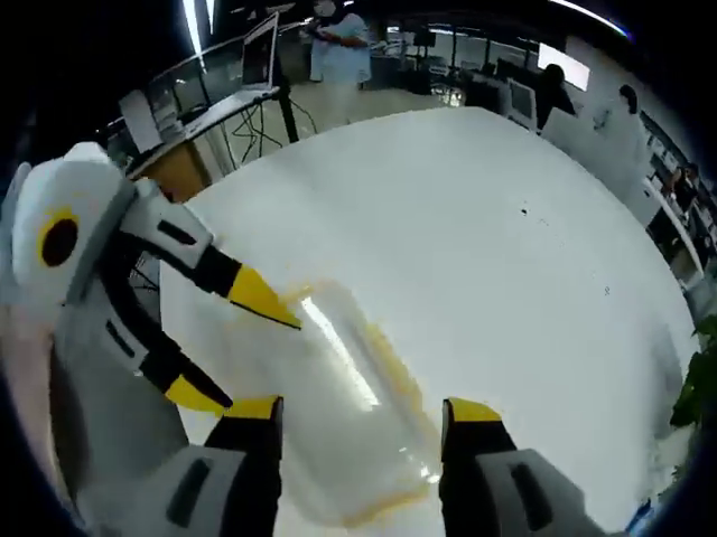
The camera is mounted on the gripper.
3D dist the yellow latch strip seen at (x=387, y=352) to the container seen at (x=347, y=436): 9.1 centimeters
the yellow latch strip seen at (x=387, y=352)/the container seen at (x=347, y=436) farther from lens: the yellow latch strip
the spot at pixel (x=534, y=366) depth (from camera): 19.7 centimeters
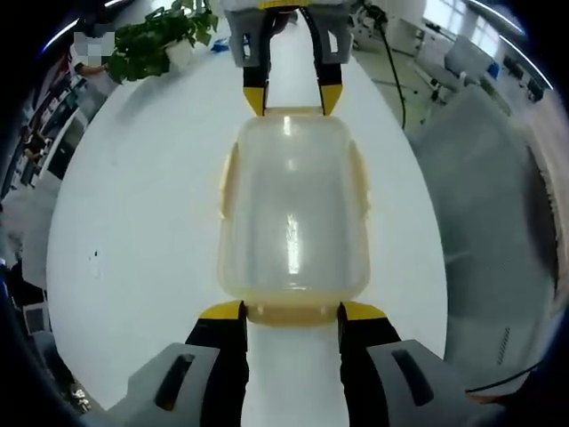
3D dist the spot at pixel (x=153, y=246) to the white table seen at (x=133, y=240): 5.1 centimeters
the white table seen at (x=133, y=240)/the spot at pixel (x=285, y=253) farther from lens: the white table seen at (x=133, y=240)
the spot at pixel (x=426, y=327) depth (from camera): 16.1 centimeters
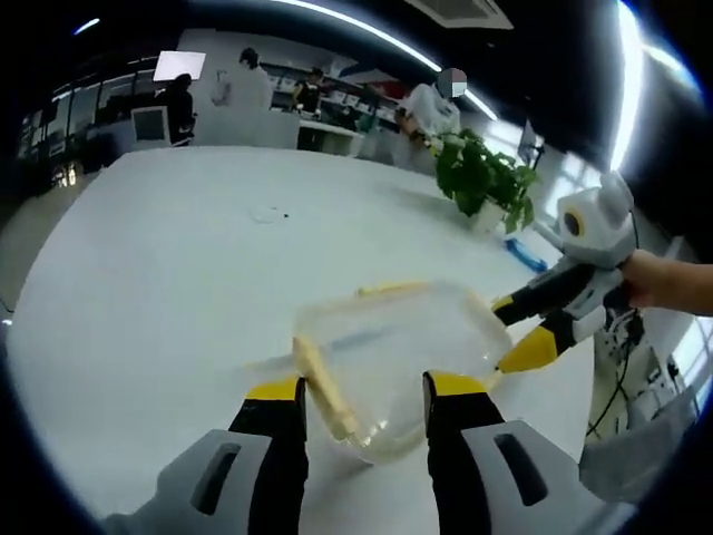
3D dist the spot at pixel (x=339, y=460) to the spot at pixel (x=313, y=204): 43.0 centimeters
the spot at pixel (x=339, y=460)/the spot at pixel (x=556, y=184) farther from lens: the spot at pixel (x=556, y=184)
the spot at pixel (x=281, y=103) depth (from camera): 340.2 centimeters
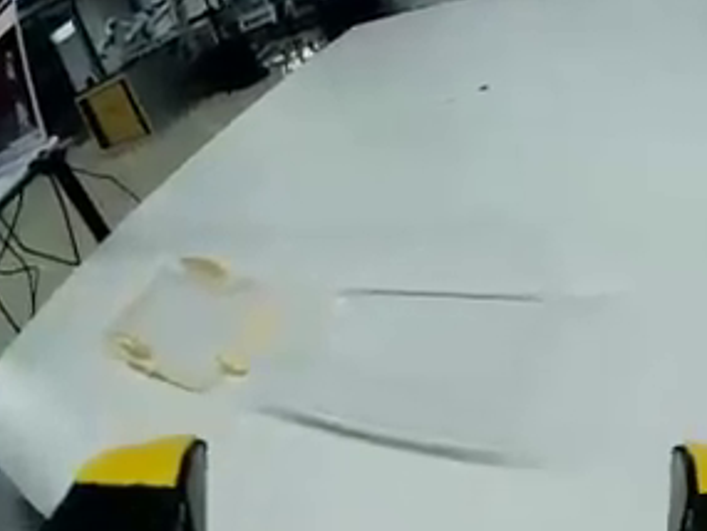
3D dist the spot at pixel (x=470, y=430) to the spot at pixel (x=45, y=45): 615.9 centimeters
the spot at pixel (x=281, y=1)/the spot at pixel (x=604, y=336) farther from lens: the spot at pixel (x=281, y=1)
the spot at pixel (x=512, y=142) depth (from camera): 45.9 centimeters
